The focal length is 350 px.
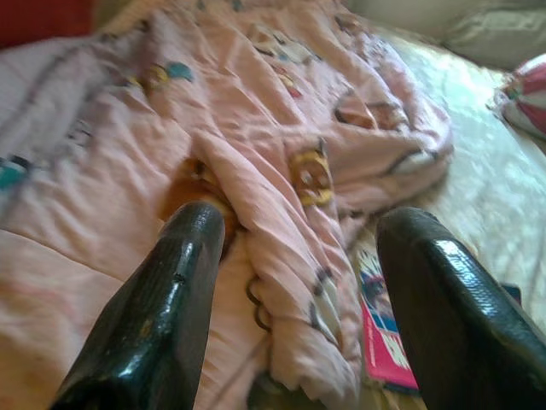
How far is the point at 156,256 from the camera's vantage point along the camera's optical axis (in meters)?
0.071

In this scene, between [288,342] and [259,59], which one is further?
[259,59]

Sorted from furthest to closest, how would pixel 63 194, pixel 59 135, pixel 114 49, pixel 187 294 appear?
pixel 114 49 > pixel 59 135 > pixel 63 194 > pixel 187 294

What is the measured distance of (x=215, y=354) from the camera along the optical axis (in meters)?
0.249

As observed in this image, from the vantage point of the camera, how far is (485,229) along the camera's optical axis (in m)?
0.535

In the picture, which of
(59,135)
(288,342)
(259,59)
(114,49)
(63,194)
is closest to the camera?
(288,342)

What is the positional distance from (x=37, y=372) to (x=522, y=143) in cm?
102.1

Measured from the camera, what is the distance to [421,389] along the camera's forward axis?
7.6 cm

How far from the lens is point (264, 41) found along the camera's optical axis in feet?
2.625

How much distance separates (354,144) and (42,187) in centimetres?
36.1

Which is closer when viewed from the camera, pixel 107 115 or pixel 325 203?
pixel 325 203

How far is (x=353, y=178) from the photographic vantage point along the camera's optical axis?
0.452m

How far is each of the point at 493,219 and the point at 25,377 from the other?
64.1cm

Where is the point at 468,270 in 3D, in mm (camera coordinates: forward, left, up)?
(65, -38, -12)

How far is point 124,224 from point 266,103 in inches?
13.52

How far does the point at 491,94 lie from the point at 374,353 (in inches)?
40.57

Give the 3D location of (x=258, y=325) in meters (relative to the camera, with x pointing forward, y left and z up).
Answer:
(0.262, 0.010, -0.092)

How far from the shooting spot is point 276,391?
0.294 m

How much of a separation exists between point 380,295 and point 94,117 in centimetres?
41.8

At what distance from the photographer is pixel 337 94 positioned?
0.705 m

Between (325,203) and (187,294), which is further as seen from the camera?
(325,203)

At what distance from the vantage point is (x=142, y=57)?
22.67 inches

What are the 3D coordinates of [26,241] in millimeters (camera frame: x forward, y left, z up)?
(305, 217, -32)
